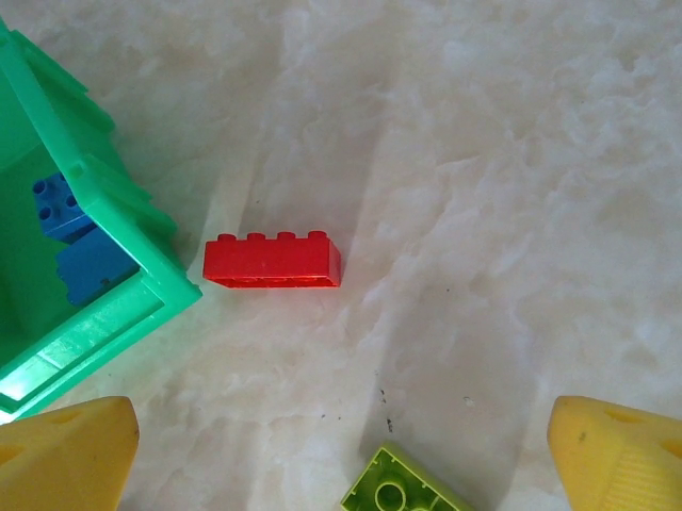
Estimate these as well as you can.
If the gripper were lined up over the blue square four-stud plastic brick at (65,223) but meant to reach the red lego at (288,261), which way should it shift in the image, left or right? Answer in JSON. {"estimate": "right"}
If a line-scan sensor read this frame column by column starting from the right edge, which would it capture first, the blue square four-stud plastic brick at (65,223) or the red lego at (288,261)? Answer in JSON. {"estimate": "the red lego"}
